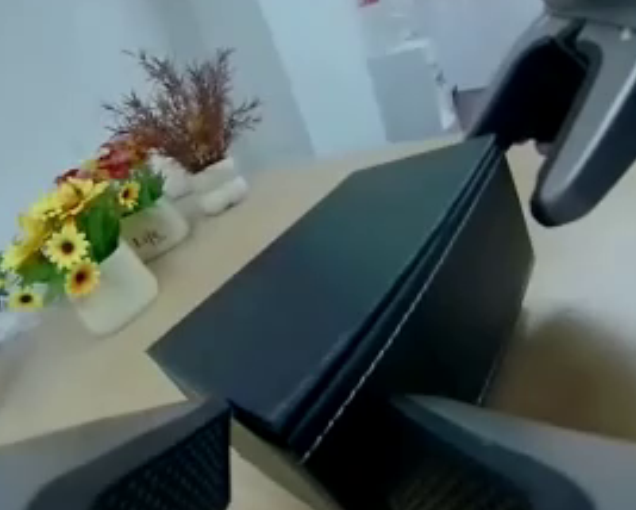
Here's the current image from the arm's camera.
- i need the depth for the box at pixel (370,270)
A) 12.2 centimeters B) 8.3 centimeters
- A) 12.2 centimeters
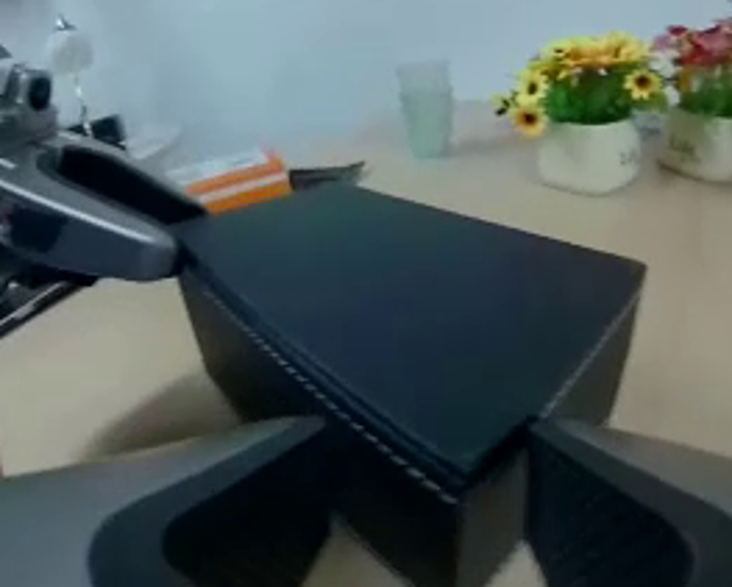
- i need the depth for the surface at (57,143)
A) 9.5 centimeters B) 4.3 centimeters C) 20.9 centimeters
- C) 20.9 centimeters
